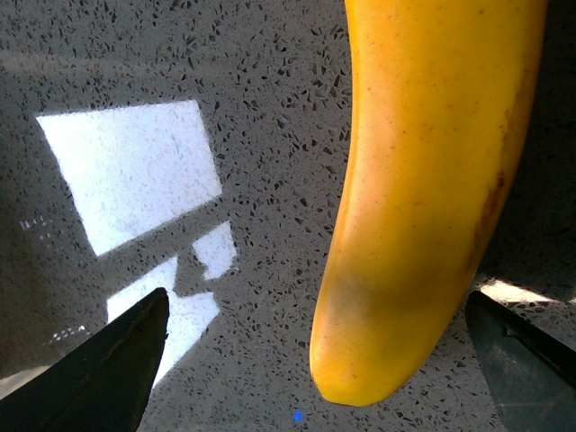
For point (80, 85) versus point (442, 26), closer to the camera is point (442, 26).
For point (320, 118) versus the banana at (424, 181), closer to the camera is the banana at (424, 181).
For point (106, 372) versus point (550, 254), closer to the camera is point (106, 372).
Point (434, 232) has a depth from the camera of 7.8 centimetres.
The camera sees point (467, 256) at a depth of 8.1 centimetres.
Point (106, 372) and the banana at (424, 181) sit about 7.4 centimetres from each other.
